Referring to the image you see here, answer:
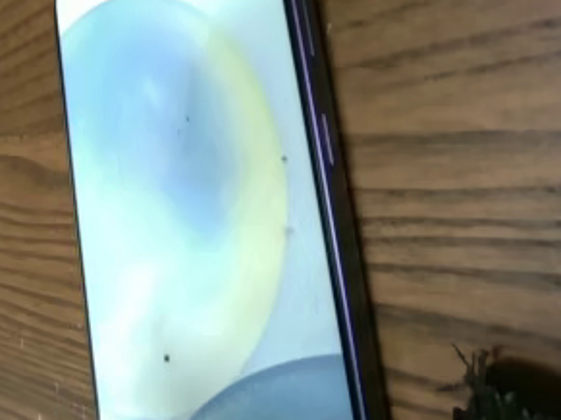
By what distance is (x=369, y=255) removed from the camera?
119 millimetres

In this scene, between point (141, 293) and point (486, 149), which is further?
point (141, 293)

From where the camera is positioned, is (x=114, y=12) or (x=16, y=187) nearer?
(x=114, y=12)

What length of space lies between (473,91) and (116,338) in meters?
0.096

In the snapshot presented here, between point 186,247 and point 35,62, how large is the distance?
8.7cm

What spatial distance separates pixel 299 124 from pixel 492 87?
1.26 inches

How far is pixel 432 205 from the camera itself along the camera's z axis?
4.43 inches

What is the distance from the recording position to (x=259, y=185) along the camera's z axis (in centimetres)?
12.1

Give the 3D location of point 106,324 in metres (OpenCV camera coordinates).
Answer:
(-0.043, 0.028, 0.151)

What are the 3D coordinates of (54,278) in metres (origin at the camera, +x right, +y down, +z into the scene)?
(-0.065, 0.020, 0.174)

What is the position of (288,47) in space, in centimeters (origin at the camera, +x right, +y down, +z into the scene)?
(0.1, -3.0, 11.6)

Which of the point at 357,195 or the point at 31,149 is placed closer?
the point at 357,195

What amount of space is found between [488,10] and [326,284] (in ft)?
0.173

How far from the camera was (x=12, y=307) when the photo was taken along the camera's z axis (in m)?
0.188

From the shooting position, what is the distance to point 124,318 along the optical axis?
14.7 cm

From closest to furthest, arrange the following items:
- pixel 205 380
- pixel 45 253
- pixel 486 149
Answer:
pixel 486 149
pixel 205 380
pixel 45 253

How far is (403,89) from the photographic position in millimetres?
114

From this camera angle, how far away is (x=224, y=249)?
12.7 centimetres

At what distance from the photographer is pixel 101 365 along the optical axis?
15.3cm

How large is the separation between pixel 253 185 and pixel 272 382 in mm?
37

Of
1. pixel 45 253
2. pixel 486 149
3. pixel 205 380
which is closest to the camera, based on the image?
pixel 486 149

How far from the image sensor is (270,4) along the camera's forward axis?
11.8 cm
